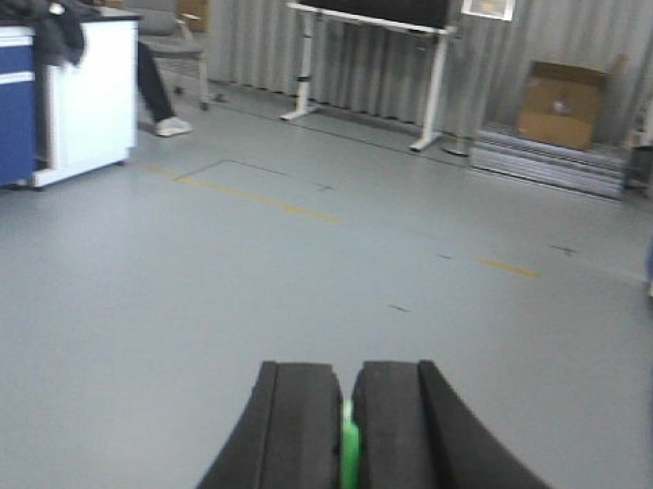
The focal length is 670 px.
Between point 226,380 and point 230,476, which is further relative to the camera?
point 226,380

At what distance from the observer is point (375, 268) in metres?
2.790

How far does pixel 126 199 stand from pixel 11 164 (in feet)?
1.614

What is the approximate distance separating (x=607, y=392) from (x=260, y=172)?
2245 millimetres

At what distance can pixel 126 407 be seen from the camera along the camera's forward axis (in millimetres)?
1775

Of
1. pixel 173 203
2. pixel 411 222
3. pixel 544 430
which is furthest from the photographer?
pixel 411 222

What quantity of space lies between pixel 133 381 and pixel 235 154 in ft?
7.612

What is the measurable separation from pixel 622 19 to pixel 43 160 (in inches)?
151.28

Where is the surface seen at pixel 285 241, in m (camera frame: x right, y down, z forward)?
(-0.177, -0.015, 2.911)

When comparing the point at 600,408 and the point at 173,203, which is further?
the point at 173,203

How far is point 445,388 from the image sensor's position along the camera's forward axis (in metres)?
0.111

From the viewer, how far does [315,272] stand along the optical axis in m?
2.671

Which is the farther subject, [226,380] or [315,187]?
[315,187]

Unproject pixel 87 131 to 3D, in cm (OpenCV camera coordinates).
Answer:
(-113.4, -53.7, 321.8)

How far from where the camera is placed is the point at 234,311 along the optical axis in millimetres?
2298

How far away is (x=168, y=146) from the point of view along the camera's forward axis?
397.6cm

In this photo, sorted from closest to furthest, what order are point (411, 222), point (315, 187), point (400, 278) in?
point (400, 278) → point (411, 222) → point (315, 187)

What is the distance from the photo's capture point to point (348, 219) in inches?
128.82

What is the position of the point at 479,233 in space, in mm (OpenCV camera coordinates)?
(770, -58, 3353)

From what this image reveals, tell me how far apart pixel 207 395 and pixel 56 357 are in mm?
453

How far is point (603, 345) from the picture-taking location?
2.448 meters

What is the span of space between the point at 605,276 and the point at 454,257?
0.705 metres

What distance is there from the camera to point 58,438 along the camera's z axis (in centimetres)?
164.5
